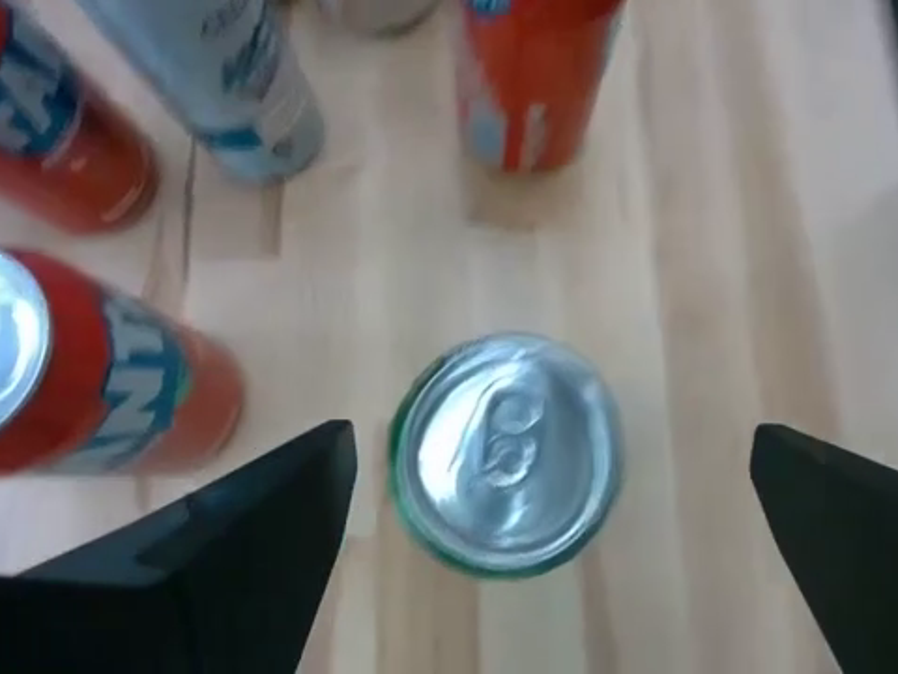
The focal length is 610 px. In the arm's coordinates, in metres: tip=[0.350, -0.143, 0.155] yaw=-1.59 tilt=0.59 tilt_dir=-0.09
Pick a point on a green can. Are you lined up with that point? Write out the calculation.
Green can: at (506, 452)
Where the gripper would land: (536, 460)
Gap right in the image ≈ -0.007 m
Gap up in the image ≈ 0.002 m
Image right, in the arm's axes = (cos(yaw), sin(yaw)) = (cos(-1.59), sin(-1.59)) = (-0.019, -1.000)
Image up, in the arm's axes = (-sin(yaw), cos(yaw)) = (1.000, -0.019)
Move = gap right × image right + gap up × image up = -0.007 × (-0.019, -1.000) + 0.002 × (1.000, -0.019) = (0.002, 0.007) m
Goal = tip + move = (0.350, -0.143) + (0.002, 0.007) = (0.352, -0.136) m
Distance to move = √(0.002² + 0.007²) = 0.007 m
Lined up (within 0.02 m)? 0.007 < 0.02, so yes
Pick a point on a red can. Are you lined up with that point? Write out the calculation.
Red can: at (12, 392)
Where the gripper would land: (536, 460)
Gap right in the image ≈ -0.130 m
Gap up in the image ≈ 0.017 m
Image right, in the arm's axes = (cos(yaw), sin(yaw)) = (cos(-1.59), sin(-1.59)) = (-0.019, -1.000)
Image up, in the arm's axes = (-sin(yaw), cos(yaw)) = (1.000, -0.019)
Move = gap right × image right + gap up × image up = -0.130 × (-0.019, -1.000) + 0.017 × (1.000, -0.019) = (0.019, 0.130) m
Goal = tip + move = (0.350, -0.143) + (0.019, 0.130) = (0.369, -0.013) m
Distance to move = √(0.019² + 0.130²) = 0.131 m
Lined up (within 0.02 m)? 0.131 ≥ 0.02, so no
